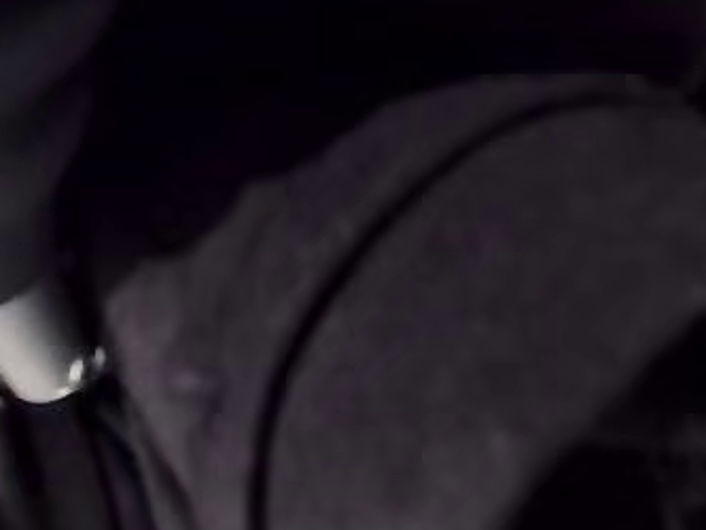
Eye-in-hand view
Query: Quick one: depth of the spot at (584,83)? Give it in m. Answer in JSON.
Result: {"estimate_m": 0.076}
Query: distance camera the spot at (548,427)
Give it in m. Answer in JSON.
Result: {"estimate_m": 0.055}
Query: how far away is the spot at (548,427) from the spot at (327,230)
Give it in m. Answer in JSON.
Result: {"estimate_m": 0.028}
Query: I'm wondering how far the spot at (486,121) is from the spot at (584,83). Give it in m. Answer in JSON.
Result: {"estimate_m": 0.013}
